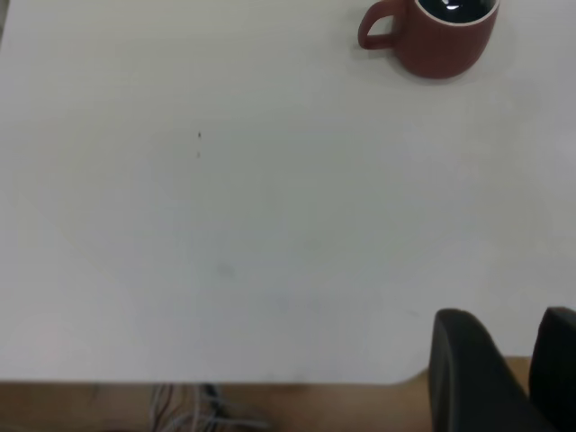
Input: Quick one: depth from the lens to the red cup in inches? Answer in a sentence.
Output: From where the picture was taken, the red cup is about 19.1 inches away.
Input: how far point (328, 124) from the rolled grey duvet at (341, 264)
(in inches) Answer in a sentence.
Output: I can't see the rolled grey duvet here.
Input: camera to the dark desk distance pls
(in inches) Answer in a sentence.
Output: This photo doesn't show any dark desk.
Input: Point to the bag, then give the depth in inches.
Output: No bag in view, so I can't say.
